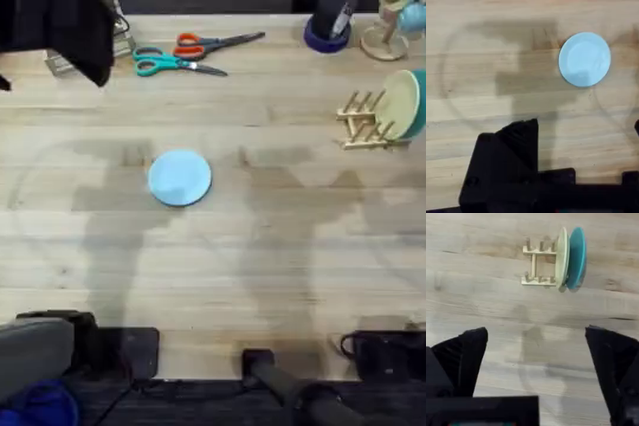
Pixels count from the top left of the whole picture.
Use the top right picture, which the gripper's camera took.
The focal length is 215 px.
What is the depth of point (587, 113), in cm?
50.0
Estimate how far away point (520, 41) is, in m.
0.440
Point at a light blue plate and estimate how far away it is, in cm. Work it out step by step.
Position in the image: (585, 59)
Endpoints: (584, 32), (584, 87)
Size in pixels = 87 - 32 = 55 px
Actual size: about 11.5 cm
Distance from the camera = focal length * actual size / size in pixels = 215 * 11.5 / 55 = 45.0 cm
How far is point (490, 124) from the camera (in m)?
0.477
